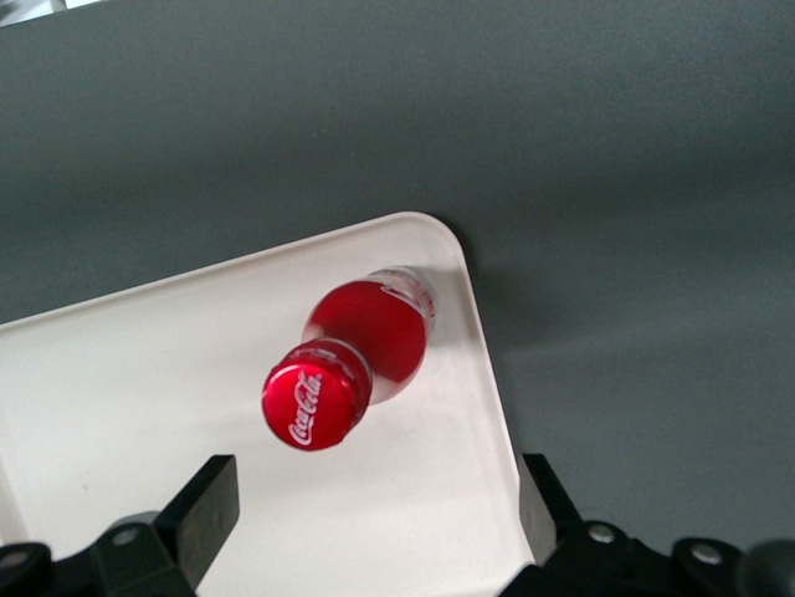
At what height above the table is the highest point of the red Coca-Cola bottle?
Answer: 173 mm
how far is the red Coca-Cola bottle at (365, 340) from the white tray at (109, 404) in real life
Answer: 261 mm
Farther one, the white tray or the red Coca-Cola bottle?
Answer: The white tray
